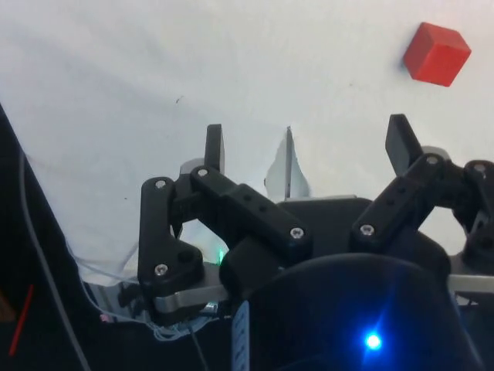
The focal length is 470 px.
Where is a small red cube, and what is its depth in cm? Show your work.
Location: (438, 52)
Edge pixels: (423, 81), (450, 29)
Size in the image = √((450 − 423)² + (81 − 29)²) = 59 px
Actual size ≈ 6.8 cm
Depth = focal length × actual size ÷ size in the image = 470 × 6.8 ÷ 59 = 54.2 cm
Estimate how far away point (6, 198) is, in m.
0.851
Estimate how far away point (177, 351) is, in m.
1.003
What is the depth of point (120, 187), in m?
0.731
